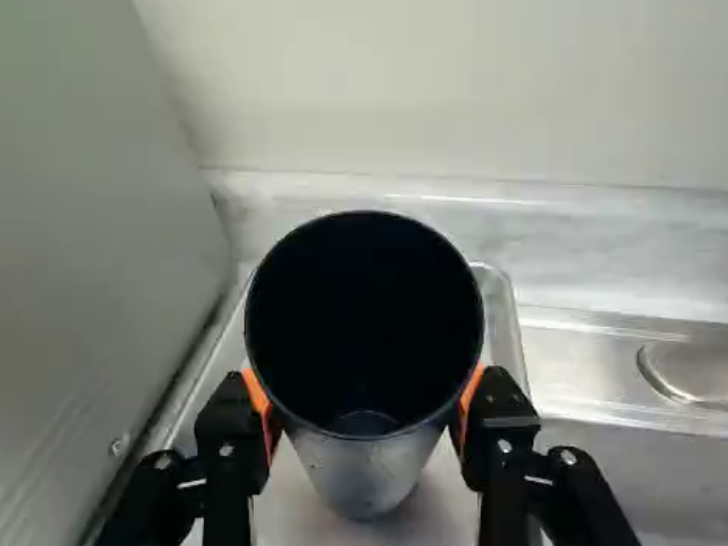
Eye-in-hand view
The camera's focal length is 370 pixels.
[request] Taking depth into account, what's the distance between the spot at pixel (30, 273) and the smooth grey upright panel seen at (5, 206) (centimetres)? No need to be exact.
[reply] 3 cm.
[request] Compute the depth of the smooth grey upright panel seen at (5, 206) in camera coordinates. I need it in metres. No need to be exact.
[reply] 0.16 m.
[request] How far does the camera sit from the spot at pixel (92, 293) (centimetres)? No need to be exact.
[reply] 20 cm.
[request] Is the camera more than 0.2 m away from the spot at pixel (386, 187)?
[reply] Yep.
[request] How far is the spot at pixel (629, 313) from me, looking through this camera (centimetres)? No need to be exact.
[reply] 33 cm.
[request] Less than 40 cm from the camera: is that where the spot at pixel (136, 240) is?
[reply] Yep.
